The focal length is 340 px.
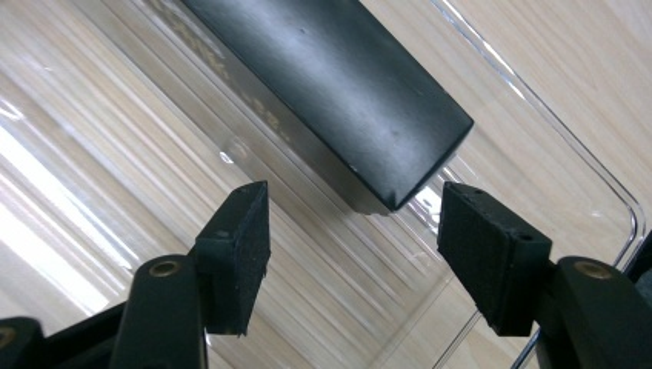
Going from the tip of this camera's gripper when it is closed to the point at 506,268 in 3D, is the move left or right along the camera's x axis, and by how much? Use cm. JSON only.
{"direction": "right", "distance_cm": 3.0}

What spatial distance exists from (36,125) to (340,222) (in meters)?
0.150

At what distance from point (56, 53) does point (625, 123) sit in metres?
0.325

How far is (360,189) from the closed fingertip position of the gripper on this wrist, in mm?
16

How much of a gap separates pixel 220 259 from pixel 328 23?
93 millimetres

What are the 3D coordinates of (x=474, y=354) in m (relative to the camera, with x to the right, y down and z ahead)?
(0.080, 0.092, 0.179)

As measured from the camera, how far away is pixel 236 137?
0.168 metres

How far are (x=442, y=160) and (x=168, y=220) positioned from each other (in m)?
0.126

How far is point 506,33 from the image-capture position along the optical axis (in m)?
0.204

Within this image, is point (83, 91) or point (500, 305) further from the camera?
point (83, 91)

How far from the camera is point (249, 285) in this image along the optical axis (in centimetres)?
8.0

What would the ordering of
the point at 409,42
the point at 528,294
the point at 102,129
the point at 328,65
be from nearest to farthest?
the point at 528,294 < the point at 328,65 < the point at 102,129 < the point at 409,42

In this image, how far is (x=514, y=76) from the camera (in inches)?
7.94

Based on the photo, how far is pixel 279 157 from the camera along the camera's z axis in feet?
0.561

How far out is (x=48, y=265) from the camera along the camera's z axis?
0.486 ft

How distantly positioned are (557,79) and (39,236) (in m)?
0.293

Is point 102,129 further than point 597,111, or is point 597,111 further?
point 597,111

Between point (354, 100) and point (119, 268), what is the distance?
13.0 centimetres

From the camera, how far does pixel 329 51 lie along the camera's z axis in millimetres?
120

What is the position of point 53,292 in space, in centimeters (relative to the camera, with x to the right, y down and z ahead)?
(-12.1, 4.8, 14.7)

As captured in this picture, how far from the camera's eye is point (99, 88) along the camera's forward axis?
0.523ft

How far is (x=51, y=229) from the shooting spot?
0.491ft

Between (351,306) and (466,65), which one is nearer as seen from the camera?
(351,306)

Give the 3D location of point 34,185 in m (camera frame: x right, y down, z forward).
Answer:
(-0.132, 0.001, 0.150)

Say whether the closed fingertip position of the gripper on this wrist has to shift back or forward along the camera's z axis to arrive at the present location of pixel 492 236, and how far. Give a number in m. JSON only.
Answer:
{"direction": "back", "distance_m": 0.036}

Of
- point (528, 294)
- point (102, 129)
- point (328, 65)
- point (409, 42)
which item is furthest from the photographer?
point (409, 42)

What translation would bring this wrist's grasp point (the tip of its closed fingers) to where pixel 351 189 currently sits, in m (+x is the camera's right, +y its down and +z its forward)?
(0.002, -0.004, 0.028)
